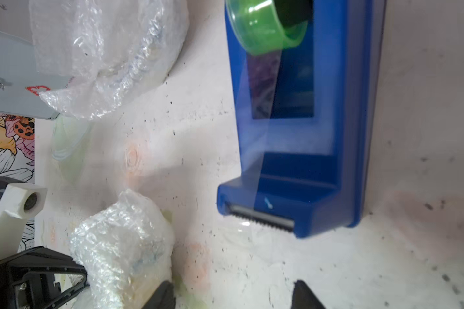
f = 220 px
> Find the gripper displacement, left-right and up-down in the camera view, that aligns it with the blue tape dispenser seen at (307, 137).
Jog 3.1 centimeters to the right and 5.5 centimeters up.
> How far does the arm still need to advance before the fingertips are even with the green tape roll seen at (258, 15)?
3.5 centimeters or so.
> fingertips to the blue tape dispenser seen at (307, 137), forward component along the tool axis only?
2.6 centimeters more.
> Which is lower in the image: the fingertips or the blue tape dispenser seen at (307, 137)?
In the image, the fingertips appear lower than the blue tape dispenser seen at (307, 137).
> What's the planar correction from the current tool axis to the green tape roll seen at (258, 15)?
Move the gripper 0.9 centimeters to the right and 9.8 centimeters up.
